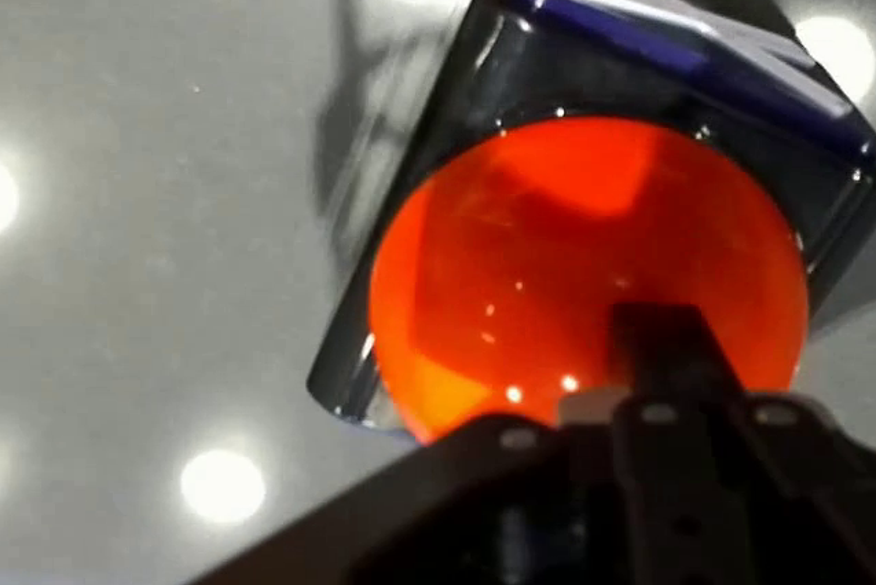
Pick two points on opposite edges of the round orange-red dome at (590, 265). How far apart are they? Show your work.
True size ≈ 8.1 cm
Edges: (368, 298), (795, 235)
Size in the image = sqrt((795 - 368)^2 + (298 - 235)^2) = 432 px
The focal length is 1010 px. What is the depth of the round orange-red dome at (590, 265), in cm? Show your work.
Depth = focal length * true size / size in the image = 1010 * 8.1 / 432 = 18.9 cm
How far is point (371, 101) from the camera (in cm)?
28.2
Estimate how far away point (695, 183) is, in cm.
17.9
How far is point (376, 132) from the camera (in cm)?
28.7
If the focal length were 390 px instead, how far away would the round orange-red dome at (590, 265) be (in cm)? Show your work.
Depth = focal length * true size / size in the image = 390 * 8.1 / 432 = 7.3 cm
